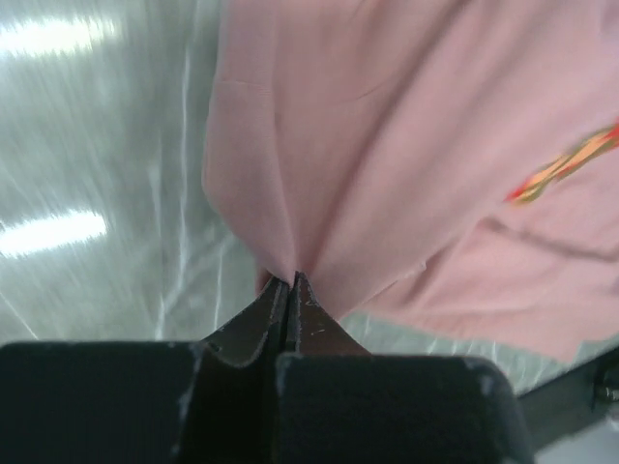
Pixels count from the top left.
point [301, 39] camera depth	17.0 centimetres.
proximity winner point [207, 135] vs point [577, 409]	Point [207, 135].
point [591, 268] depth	31.6 centimetres.
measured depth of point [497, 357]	33.9 centimetres.
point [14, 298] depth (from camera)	17.0 centimetres.
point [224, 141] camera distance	17.3 centimetres.
